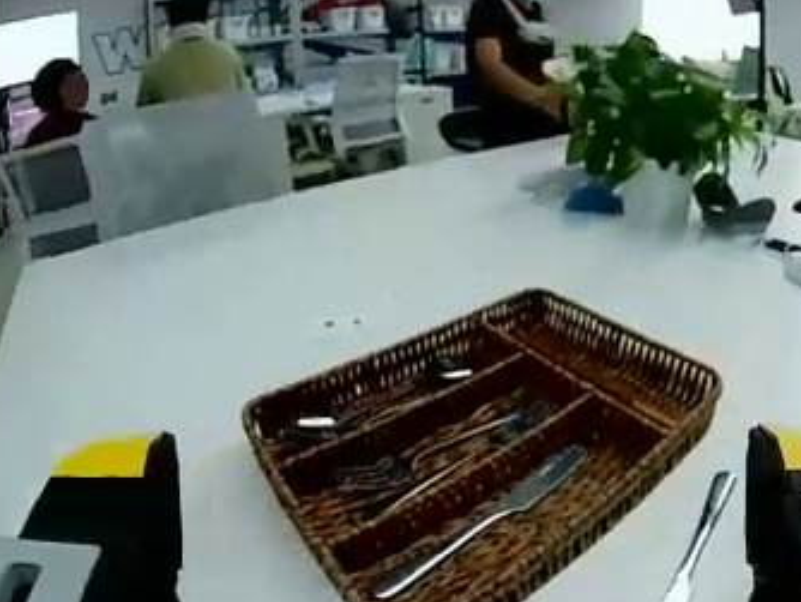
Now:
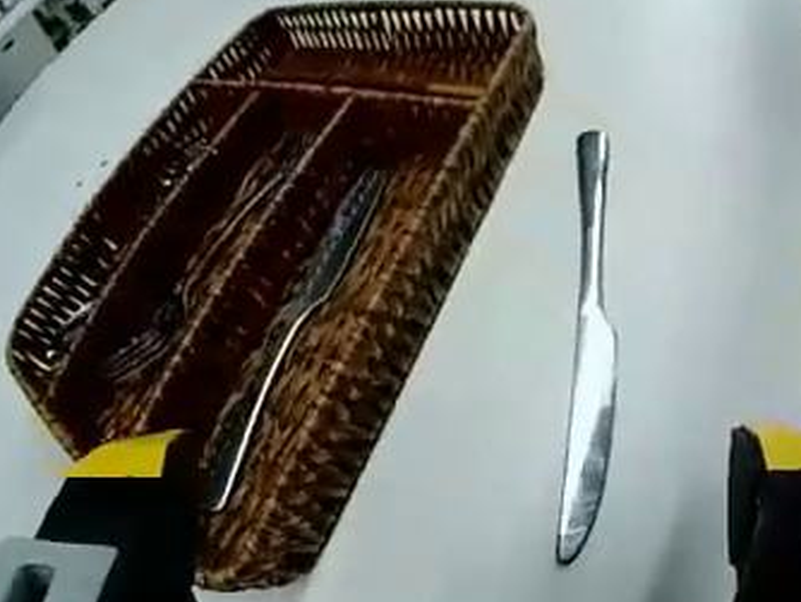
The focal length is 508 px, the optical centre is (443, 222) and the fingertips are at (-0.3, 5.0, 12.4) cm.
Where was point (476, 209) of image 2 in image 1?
[638, 495]
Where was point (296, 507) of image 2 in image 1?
out of view
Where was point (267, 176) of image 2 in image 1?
[501, 413]
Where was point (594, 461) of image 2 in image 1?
out of view
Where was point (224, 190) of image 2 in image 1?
[467, 407]
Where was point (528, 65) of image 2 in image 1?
[706, 415]
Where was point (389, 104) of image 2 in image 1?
[613, 409]
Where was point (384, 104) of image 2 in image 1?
[610, 408]
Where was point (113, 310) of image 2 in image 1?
[358, 444]
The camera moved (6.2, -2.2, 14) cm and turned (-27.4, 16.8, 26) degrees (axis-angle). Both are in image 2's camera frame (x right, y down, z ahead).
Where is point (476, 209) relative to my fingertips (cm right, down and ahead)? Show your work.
Same point in image 1: (638, 495)
Lens distortion: too large to triangulate
Depth by eye ≈ 26.1 cm
Right of the camera = (x - centre x) · depth / focal length = (476 - 443) · 26.1 / 508 = 1.7 cm
Down from the camera = (y - centre y) · depth / focal length = (209 - 222) · 26.1 / 508 = -0.7 cm
Offset = (right, down, depth) - fingertips = (1.7, -0.7, 26.1) - (-0.3, 5.0, 12.4) = (2.0, -5.7, 13.7) cm
Would closing now pinch that exact spot? no
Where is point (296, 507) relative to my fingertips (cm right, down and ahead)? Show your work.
Same point in image 1: out of view, so can't triangulate
Depth by eye ≈ 16.8 cm
Right of the camera ≈ -5.7 cm
Down from the camera ≈ 11.0 cm
Offset = (right, down, depth) - fingertips = (-5.7, 11.0, 16.8) - (-0.3, 5.0, 12.4) = (-5.4, 6.0, 4.4) cm
Would closing now pinch that exact spot? no
